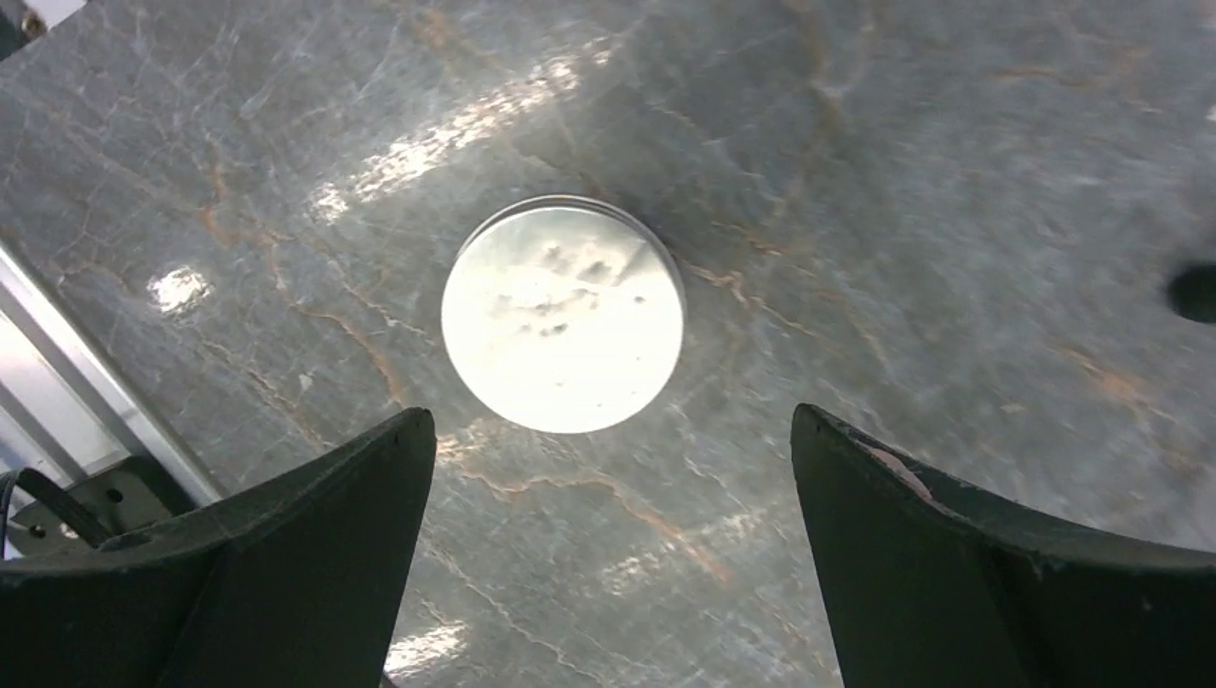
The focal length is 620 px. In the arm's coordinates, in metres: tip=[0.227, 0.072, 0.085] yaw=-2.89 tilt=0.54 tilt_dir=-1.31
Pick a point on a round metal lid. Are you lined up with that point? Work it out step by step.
Round metal lid: pixel (564, 293)
Going straight down, the gripper lands at: (611, 334)
Gap right in the image ≈ -0.016 m
Gap up in the image ≈ 0.015 m
Image right, in the arm's axes = (cos(yaw), sin(yaw)) = (cos(-2.89), sin(-2.89)) = (-0.969, -0.249)
Image up, in the arm's axes = (-sin(yaw), cos(yaw)) = (0.249, -0.969)
Move = gap right · image right + gap up · image up = -0.016 · (-0.969, -0.249) + 0.015 · (0.249, -0.969) = (0.019, -0.011) m
Target = tip + move = (0.227, 0.072) + (0.019, -0.011) = (0.246, 0.061) m
Length of the move = √(0.019² + (-0.011)²) = 0.022 m
Lined up (within 0.02 m)? 0.022 ≥ 0.02, so no
